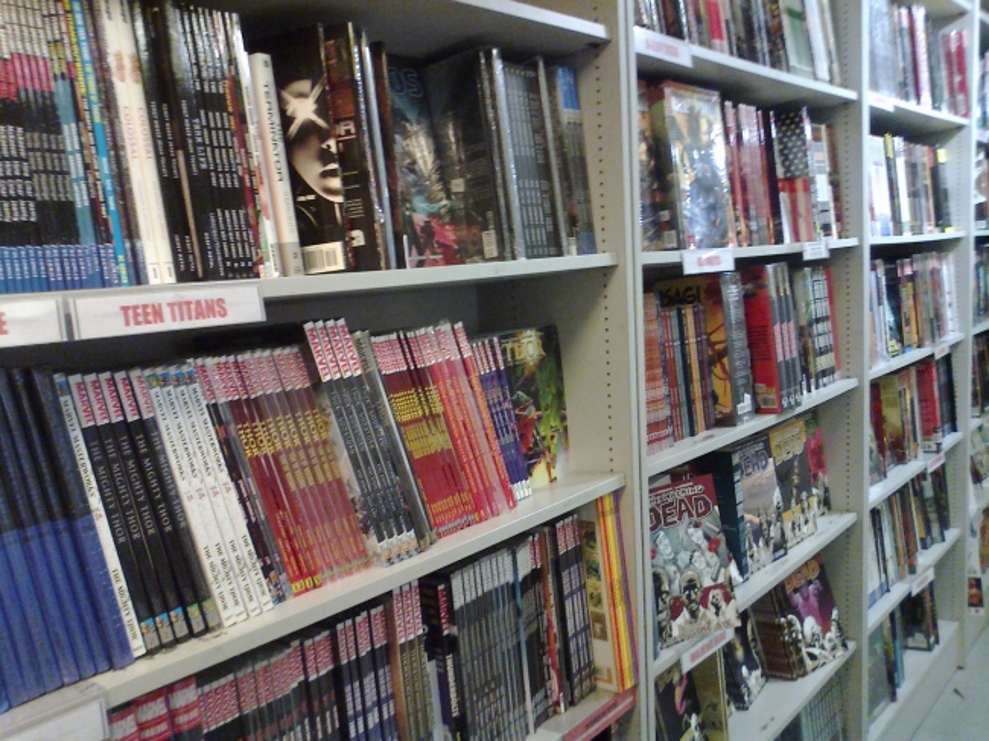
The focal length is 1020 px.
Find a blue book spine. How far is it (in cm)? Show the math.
Pixel: (60, 528)
Edge pixels: (17, 370), (99, 671)
Apparent span = sqrt((99 - 17)**2 + (671 - 370)**2) = 312 px
True span ~ 27.6 cm
Depth = focal length * true span / apparent span = 1020 * 27.6 / 312 = 90.2 cm
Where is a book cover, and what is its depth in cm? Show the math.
Pixel: (690, 562)
Edge pixels: (683, 481), (694, 636)
Apparent span = sqrt((694 - 683)**2 + (636 - 481)**2) = 155 px
True span ~ 23.0 cm
Depth = focal length * true span / apparent span = 1020 * 23.0 / 155 = 151.4 cm
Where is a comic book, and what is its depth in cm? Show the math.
Pixel: (419, 172)
Edge pixels: (400, 57), (435, 265)
Apparent span = sqrt((435 - 400)**2 + (265 - 57)**2) = 211 px
True span ~ 26.3 cm
Depth = focal length * true span / apparent span = 1020 * 26.3 / 211 = 127.1 cm
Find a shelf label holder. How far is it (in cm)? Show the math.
Pixel: (166, 311)
Edge pixels: (72, 318), (262, 302)
Apparent span = sqrt((262 - 72)**2 + (318 - 302)**2) = 191 px
True span ~ 17.0 cm
Depth = focal length * true span / apparent span = 1020 * 17.0 / 191 = 90.8 cm
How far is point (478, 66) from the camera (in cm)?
122.6
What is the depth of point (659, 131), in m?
1.459
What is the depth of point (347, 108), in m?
1.076
